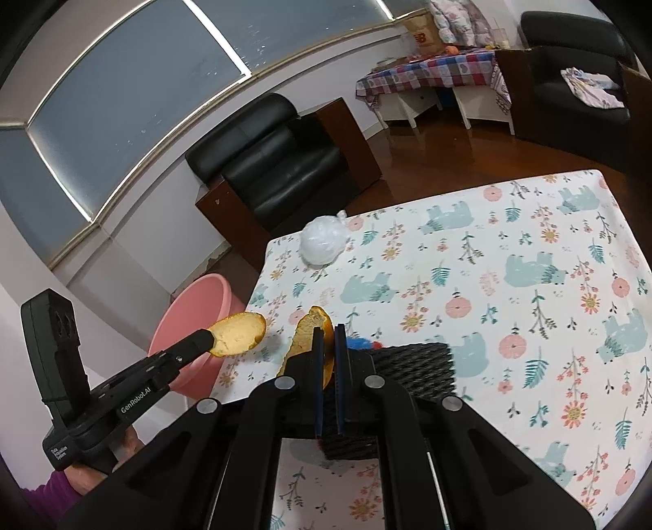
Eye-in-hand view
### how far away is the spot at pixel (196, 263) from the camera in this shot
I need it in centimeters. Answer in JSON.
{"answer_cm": 184.0}

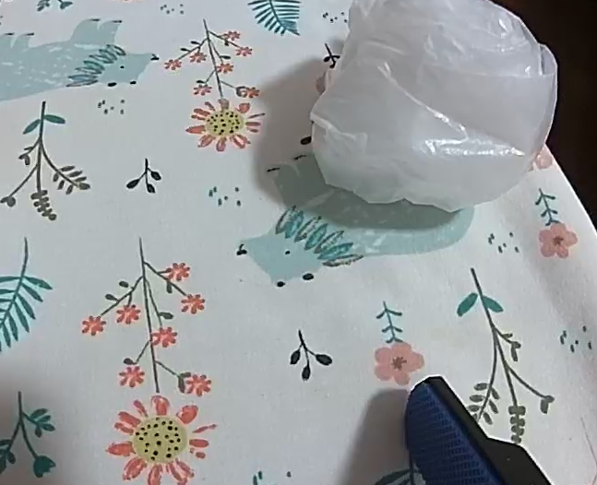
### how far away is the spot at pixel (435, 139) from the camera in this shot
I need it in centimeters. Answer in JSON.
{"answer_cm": 12.4}

